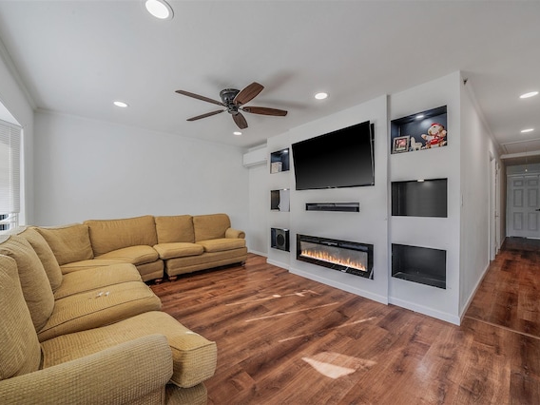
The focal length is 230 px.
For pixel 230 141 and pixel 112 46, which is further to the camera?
pixel 230 141

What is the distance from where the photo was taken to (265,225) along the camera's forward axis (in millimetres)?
5178

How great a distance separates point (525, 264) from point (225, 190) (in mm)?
5986

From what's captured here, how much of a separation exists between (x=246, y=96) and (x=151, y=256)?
101 inches

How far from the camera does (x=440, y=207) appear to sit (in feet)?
7.97

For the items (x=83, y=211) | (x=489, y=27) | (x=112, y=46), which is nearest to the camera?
(x=489, y=27)

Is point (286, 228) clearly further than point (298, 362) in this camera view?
Yes

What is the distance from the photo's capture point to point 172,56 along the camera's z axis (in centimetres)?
210

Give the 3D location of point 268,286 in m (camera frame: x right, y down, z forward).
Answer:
(-0.01, 1.18, 3.25)

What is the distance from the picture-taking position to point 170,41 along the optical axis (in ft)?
6.24

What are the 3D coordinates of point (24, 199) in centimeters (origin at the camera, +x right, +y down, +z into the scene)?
(-306, -4, 299)

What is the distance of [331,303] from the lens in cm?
270

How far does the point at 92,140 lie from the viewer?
12.5ft

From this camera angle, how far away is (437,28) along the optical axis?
166cm

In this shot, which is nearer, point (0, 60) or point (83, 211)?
point (0, 60)

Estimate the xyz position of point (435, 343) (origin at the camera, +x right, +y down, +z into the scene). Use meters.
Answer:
(1.41, 1.19, 1.91)

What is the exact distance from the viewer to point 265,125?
154 inches

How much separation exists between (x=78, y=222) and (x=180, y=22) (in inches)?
130

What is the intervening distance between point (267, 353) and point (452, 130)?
267 centimetres

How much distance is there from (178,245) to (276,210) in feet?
5.88

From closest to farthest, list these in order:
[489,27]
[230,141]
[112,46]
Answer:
[489,27] < [112,46] < [230,141]

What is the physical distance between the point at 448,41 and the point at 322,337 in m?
2.66

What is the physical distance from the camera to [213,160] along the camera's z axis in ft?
16.7
